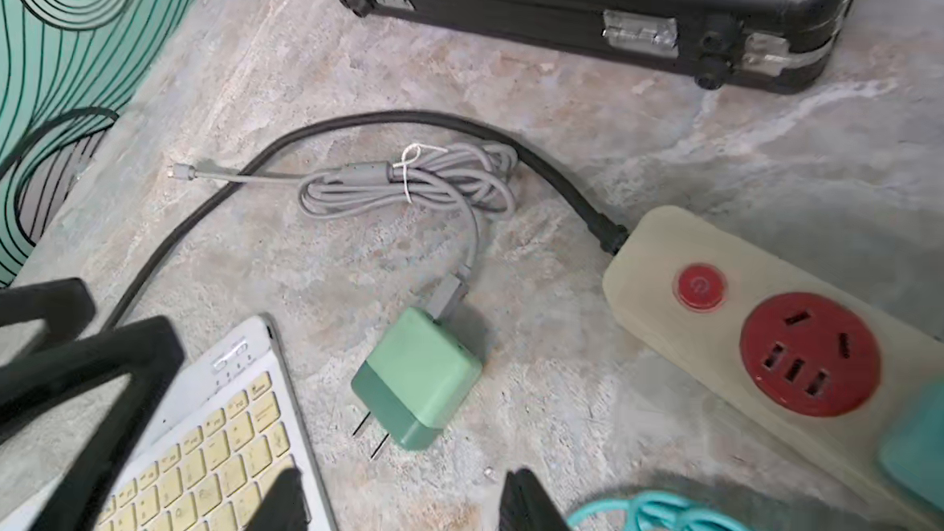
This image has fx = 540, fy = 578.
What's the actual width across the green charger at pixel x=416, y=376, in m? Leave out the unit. 0.043
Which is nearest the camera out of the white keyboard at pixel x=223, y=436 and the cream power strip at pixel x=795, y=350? cream power strip
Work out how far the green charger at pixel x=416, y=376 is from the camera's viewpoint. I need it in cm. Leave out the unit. 23.4
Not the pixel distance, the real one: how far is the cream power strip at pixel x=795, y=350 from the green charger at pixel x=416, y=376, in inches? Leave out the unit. 5.4
